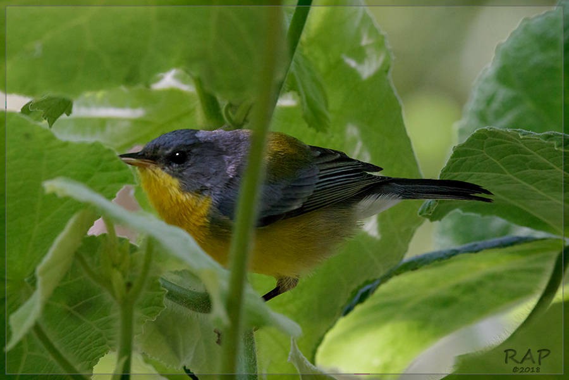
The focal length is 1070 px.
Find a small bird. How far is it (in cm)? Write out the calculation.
Pixel: (286, 195)
Endpoints: (142, 182), (491, 200)
Span in the image = √((491 − 142)² + (200 − 182)²) = 349 px
Actual span ≈ 9.8 cm
Depth = focal length × actual span ÷ span in the image = 1070 × 9.8 ÷ 349 = 30.0 cm
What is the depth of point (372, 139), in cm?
27.3
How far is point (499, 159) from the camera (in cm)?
23.7
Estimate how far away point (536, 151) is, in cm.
23.1
